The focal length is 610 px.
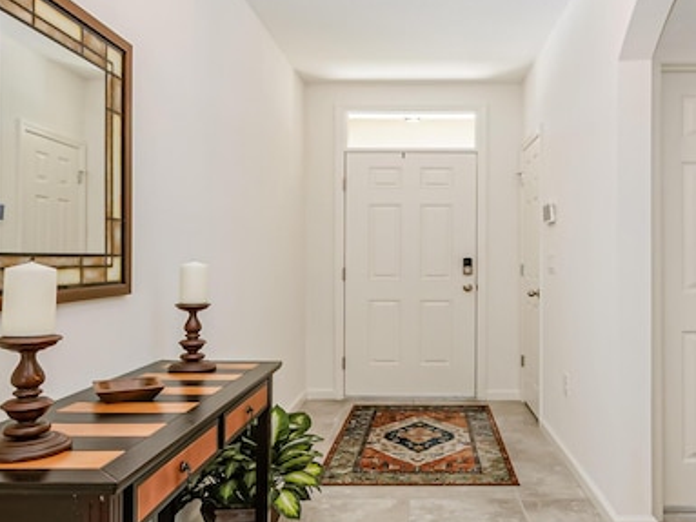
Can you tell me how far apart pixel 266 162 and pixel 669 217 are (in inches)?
87.5

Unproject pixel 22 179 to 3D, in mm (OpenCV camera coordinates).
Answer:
(-725, -185, 1506)

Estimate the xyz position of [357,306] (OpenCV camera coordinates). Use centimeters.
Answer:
(9, 35, 479)

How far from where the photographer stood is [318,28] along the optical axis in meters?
3.60

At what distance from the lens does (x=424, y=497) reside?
2738 millimetres

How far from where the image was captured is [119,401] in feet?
5.16

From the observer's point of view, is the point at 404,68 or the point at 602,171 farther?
the point at 404,68

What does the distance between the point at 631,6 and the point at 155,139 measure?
69.4 inches

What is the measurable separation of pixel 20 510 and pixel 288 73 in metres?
3.57

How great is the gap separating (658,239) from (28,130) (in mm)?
2133

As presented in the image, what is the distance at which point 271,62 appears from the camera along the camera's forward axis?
12.4 feet

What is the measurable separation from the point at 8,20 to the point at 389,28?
244 cm

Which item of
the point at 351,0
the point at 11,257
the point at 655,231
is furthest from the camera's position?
the point at 351,0

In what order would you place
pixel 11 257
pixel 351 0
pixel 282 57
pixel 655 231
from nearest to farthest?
1. pixel 11 257
2. pixel 655 231
3. pixel 351 0
4. pixel 282 57

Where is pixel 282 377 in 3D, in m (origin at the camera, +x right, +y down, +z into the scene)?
(-0.40, 0.74, 4.01)

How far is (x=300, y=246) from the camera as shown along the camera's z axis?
4.64 meters

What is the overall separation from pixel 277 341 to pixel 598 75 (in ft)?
7.80

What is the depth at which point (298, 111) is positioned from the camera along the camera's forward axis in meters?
4.58

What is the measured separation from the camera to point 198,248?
103 inches

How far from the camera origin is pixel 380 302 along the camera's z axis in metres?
4.76

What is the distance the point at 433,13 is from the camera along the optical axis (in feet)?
10.8

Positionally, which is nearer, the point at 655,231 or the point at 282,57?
the point at 655,231

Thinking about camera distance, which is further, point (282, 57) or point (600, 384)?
point (282, 57)
